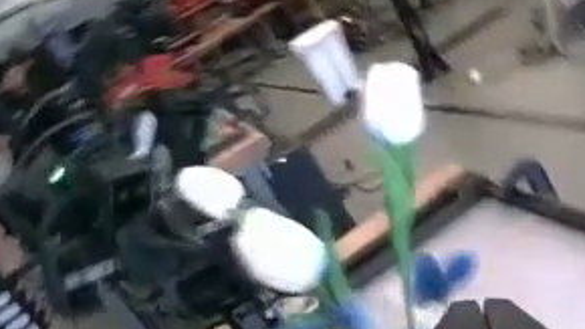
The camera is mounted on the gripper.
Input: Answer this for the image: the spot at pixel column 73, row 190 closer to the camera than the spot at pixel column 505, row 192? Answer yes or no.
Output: yes
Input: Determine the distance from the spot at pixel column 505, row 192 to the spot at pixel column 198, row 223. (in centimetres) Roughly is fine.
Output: About 46 cm.
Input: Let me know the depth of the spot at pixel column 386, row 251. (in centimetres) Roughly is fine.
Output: I'd estimate 92 cm.
